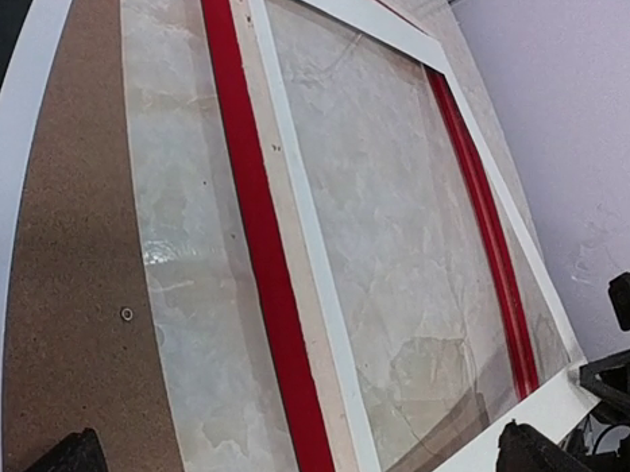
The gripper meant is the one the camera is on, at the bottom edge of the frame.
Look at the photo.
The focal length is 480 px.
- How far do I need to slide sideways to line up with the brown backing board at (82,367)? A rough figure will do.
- left 3 inches
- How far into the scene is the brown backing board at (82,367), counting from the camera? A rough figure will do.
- 5 inches
